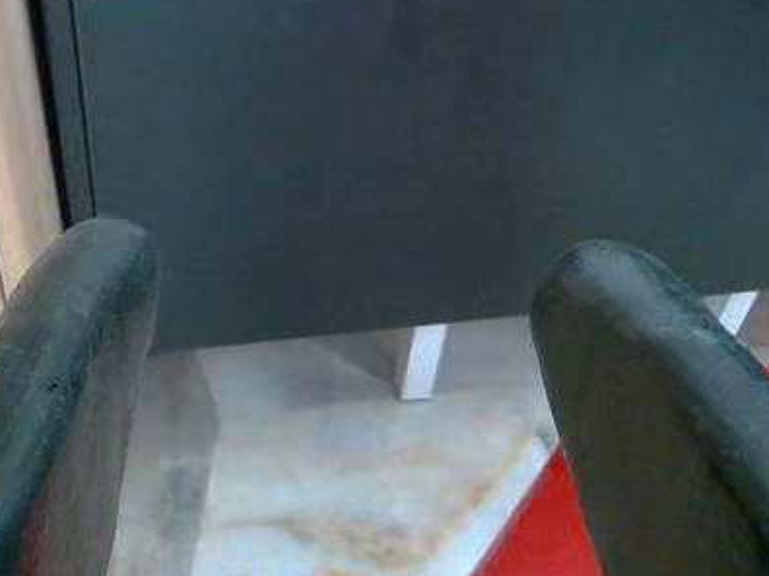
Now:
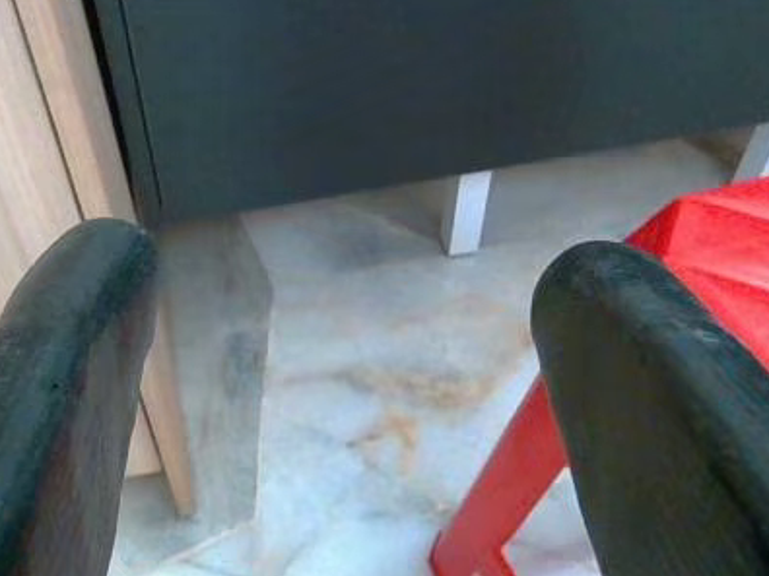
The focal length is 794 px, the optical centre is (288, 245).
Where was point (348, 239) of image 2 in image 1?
[301, 375]
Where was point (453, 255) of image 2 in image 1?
[405, 399]
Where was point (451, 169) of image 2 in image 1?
[409, 319]
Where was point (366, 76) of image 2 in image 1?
[327, 225]
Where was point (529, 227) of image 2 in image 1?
[483, 376]
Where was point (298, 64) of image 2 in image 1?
[259, 210]
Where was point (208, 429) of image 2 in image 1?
[137, 574]
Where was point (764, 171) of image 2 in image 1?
hidden
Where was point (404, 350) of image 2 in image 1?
[350, 498]
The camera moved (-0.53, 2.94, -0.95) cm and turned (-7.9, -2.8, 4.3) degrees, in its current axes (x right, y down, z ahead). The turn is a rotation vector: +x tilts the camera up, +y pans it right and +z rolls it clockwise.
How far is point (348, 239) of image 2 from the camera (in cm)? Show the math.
Match in image 1: (301, 375)
Lens distortion: small
With the camera's turn undone = (301, 375) rotated by (7.9, 2.8, -4.3) degrees = (345, 262)
Disparity in y = 262 − 239 = 23 px
Pixels from centre = 262 − 245 = 17 px
Depth = (focal length × move down − pixels from centre × move ahead) ÷ disparity = (794 × 2.94 − 17 × (-0.95)) ÷ 23 = (2334.36 − (-16.15)) ÷ 23 = 2350.51 ÷ 23 = 102.2 cm
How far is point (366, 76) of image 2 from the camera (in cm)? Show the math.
Match in image 1: (327, 225)
Lens distortion: small
With the camera's turn undone = (327, 225) rotated by (7.9, 2.8, -4.3) degrees = (361, 110)
Disparity in y = 110 − 76 = 34 px
Pixels from centre = 110 − 245 = -135 px
Depth = (focal length × move down − pixels from centre × move ahead) ÷ disparity = (794 × 2.94 − (-135) × (-0.95)) ÷ 34 = (2334.36 − 128.25) ÷ 34 = 2206.11 ÷ 34 = 64.9 cm
